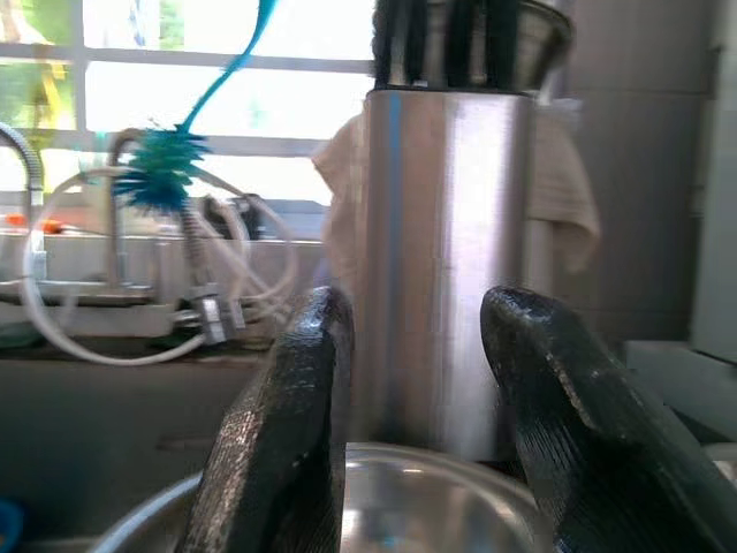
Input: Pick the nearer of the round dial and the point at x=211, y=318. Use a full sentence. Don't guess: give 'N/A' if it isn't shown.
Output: N/A
